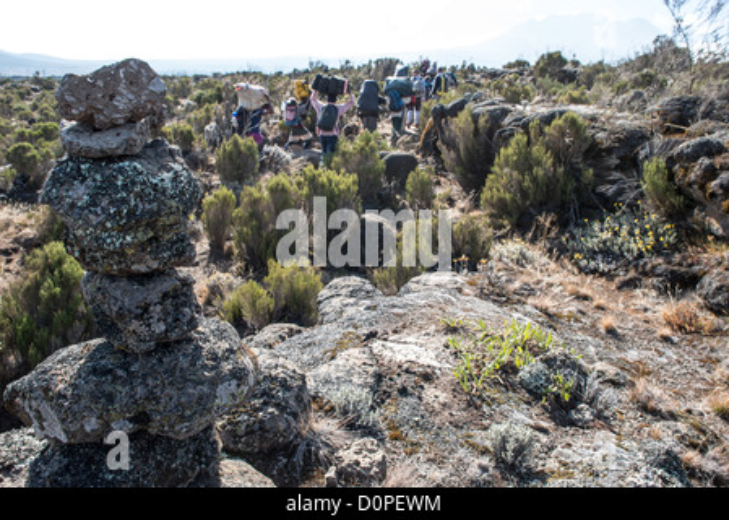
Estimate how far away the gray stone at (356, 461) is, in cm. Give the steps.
Edges: (325, 473), (386, 473)
Actual span: about 29.4 cm
Span in pixels = 386 - 325 = 61 px
Focal length: about 470 px
Distance = focal length * actual span / span in pixels = 470 * 29.4 / 61 = 226.5 cm
